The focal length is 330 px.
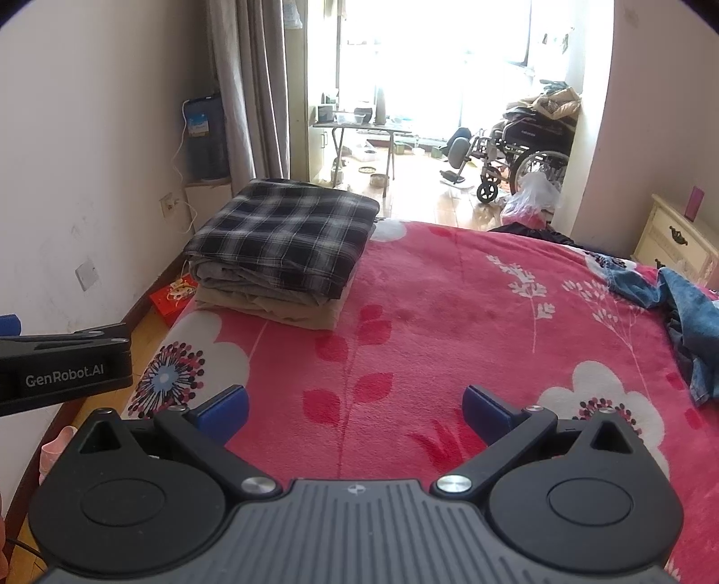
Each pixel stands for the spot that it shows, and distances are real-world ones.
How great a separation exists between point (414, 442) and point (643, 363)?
0.41 m

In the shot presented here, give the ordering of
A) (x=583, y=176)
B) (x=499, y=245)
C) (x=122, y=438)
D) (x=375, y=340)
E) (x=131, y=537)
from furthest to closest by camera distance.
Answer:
(x=583, y=176), (x=499, y=245), (x=375, y=340), (x=122, y=438), (x=131, y=537)

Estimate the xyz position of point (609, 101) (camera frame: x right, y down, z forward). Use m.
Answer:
(1.082, -0.918, 0.943)

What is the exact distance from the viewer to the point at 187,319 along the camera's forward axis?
0.43m

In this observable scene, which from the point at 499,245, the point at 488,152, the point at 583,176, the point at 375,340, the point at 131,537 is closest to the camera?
the point at 131,537

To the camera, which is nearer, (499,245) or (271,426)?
(271,426)

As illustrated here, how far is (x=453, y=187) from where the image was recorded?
2101mm

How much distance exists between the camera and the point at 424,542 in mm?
43

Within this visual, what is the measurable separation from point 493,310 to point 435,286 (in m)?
0.09

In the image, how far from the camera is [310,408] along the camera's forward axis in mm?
342

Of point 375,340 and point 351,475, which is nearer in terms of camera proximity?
point 351,475

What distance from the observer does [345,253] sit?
40.1cm

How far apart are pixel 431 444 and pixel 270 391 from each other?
0.597ft

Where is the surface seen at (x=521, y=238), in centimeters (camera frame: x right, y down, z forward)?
(32.8, -14.8, 62.4)

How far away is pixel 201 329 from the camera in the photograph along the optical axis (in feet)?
1.36

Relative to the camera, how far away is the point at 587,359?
405mm

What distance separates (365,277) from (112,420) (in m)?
0.44

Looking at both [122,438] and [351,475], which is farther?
[351,475]

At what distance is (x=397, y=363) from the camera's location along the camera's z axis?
392 mm

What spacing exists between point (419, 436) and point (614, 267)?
0.58 meters

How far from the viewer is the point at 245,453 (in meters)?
0.30

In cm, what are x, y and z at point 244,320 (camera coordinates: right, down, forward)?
(-15.9, 1.3, 43.0)

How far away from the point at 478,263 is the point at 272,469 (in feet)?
1.47
